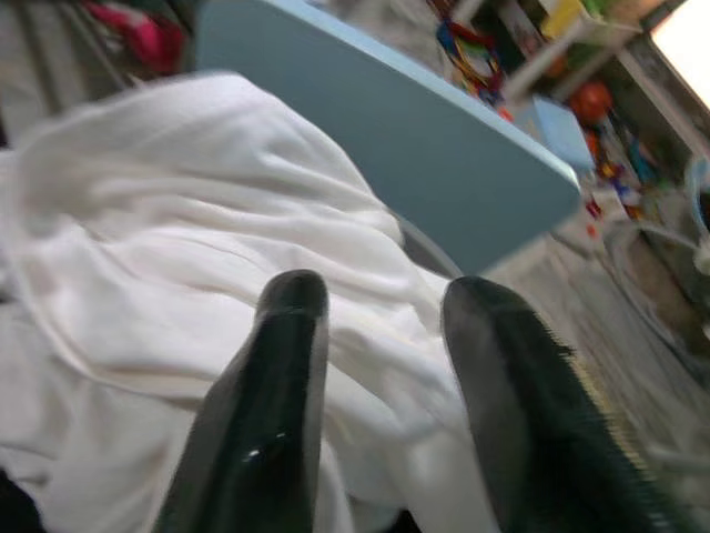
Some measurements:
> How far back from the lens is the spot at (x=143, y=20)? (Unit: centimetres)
Approximately 100.3 cm.
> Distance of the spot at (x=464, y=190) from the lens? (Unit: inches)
About 16.8 in from the camera.
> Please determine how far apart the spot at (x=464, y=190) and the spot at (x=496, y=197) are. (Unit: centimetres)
They're about 3.3 cm apart.
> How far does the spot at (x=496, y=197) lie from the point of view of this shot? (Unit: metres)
0.431 m.
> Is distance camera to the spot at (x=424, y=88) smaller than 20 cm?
no
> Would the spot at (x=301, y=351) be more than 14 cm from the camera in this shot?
no
